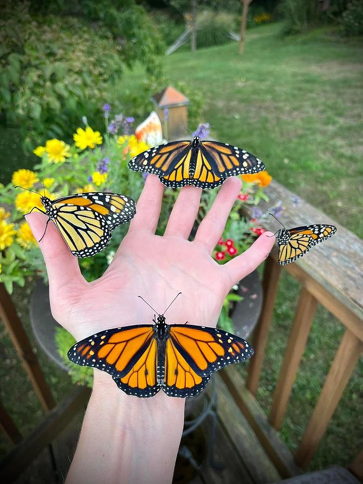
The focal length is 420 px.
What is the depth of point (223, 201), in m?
0.289
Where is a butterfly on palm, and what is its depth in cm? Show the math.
Location: (161, 356)
Edges: (68, 356), (251, 354)
Apparent size = sqrt((251 - 68)**2 + (356 - 354)**2) = 183 px
Physical size ~ 9.6 cm
Depth = focal length * physical size / apparent size = 420 * 9.6 / 183 = 22.0 cm
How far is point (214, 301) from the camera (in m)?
0.268
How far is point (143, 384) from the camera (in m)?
0.220
